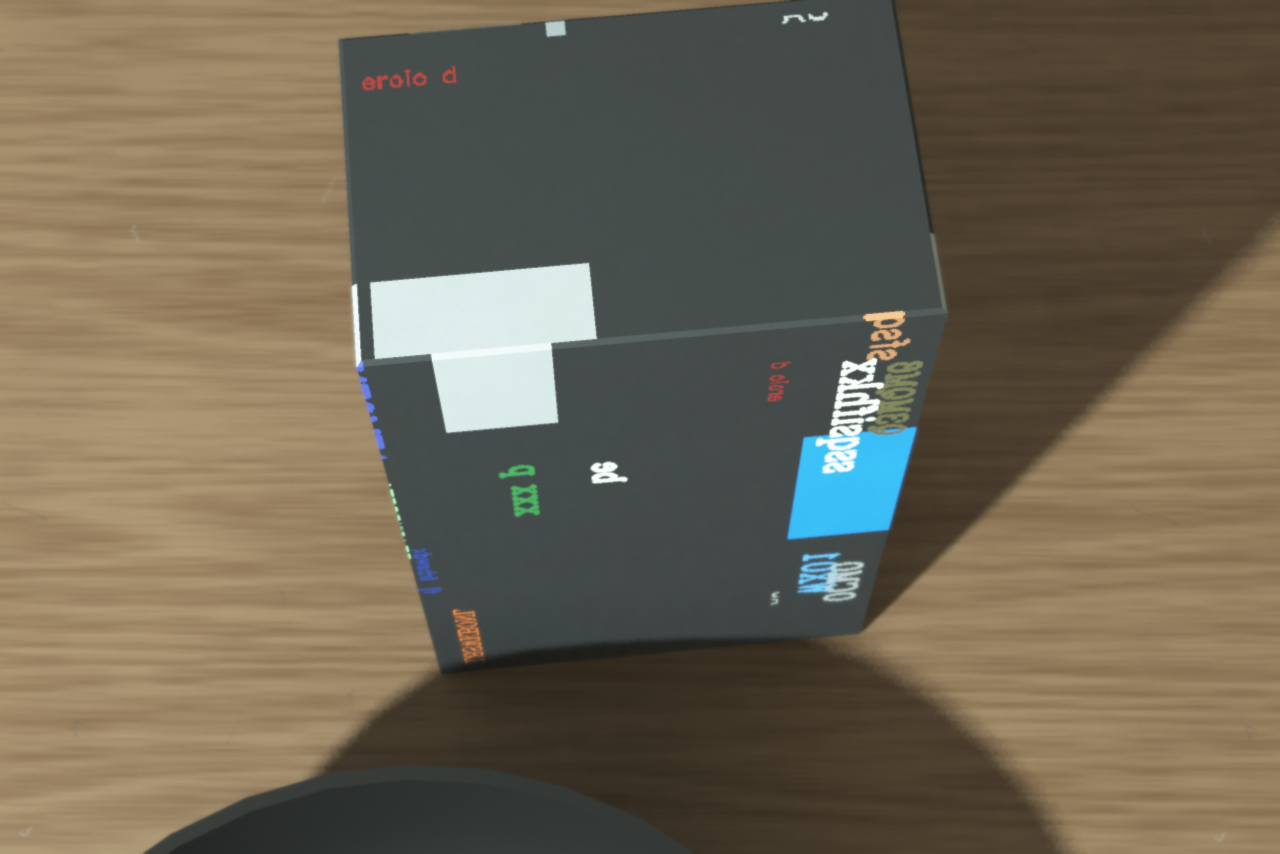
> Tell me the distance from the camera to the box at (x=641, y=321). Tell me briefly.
Depth: 370 millimeters.
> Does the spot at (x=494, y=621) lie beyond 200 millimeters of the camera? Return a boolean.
true
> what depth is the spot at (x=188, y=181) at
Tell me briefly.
Looks like 569 millimeters.
